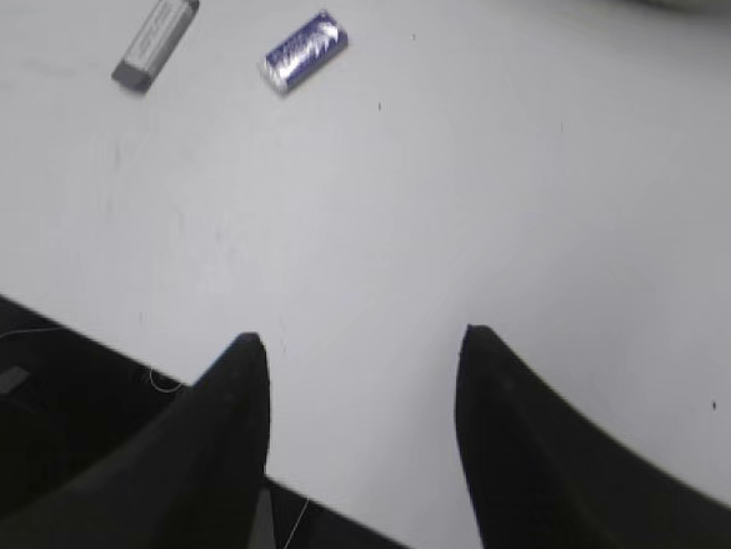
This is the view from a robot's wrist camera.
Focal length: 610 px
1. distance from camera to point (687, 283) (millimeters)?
The camera is 322 millimeters from point (687, 283).
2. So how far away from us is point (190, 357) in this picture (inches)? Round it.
Close to 13 inches.
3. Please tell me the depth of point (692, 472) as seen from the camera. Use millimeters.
318 millimeters or so.
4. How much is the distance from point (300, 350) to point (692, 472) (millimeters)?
I'd say 210 millimeters.
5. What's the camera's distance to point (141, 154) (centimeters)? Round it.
32 centimeters.
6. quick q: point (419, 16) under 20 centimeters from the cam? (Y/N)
N
